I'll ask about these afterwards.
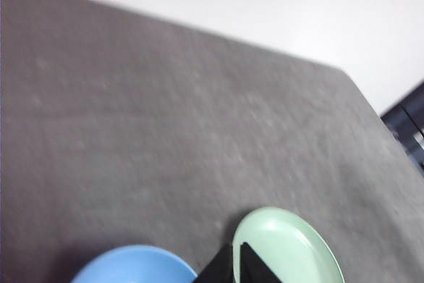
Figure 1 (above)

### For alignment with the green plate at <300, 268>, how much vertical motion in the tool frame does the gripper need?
down: 22.9 centimeters

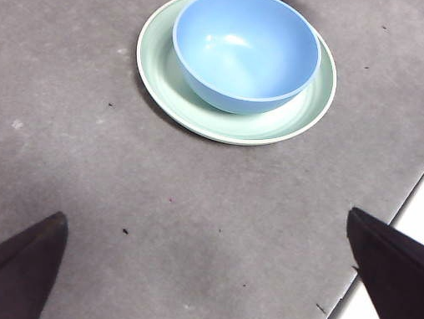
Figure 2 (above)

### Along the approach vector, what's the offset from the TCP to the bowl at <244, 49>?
30.2 centimeters

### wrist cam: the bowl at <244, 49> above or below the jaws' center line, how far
up: 0.9 centimeters

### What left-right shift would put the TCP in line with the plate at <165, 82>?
left: 4.3 centimeters

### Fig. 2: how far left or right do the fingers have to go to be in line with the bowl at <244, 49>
right: 3.7 centimeters

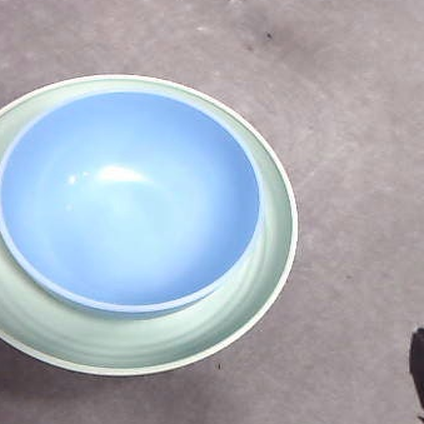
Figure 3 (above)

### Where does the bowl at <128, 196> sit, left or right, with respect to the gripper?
left

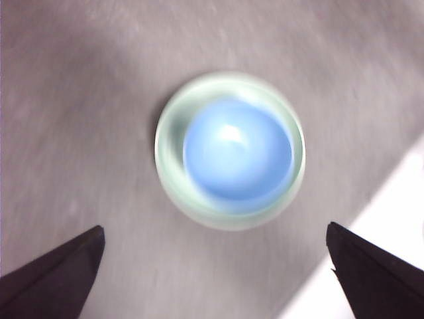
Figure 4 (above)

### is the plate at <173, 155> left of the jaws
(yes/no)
yes

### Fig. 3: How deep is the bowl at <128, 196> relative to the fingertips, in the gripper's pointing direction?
21.7 centimeters

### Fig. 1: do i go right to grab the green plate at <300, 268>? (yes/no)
yes

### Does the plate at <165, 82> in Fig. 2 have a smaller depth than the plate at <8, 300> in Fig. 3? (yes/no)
no

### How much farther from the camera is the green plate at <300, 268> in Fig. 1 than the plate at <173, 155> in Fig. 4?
9.6 centimeters

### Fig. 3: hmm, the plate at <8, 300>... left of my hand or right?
left

